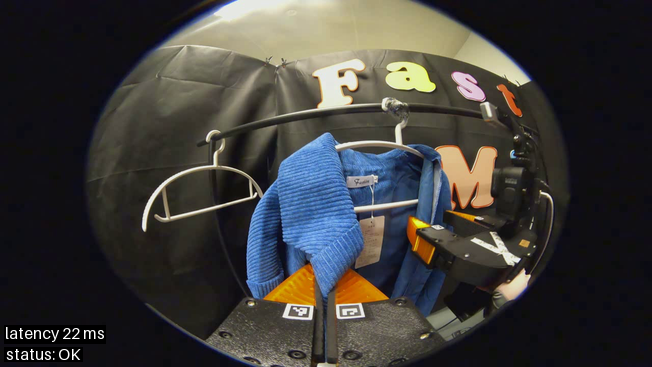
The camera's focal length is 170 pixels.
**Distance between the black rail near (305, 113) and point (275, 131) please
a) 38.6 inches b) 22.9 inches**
b

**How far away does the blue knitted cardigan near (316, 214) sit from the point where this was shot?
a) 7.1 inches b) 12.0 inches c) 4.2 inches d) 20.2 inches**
c

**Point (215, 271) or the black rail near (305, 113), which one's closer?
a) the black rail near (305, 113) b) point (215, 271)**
a

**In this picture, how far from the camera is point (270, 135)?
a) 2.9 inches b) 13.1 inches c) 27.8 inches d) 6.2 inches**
c

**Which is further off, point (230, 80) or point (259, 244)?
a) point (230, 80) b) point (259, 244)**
a

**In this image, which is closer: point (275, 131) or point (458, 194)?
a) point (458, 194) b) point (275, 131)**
a

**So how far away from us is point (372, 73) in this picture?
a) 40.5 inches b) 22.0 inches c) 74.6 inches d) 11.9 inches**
b

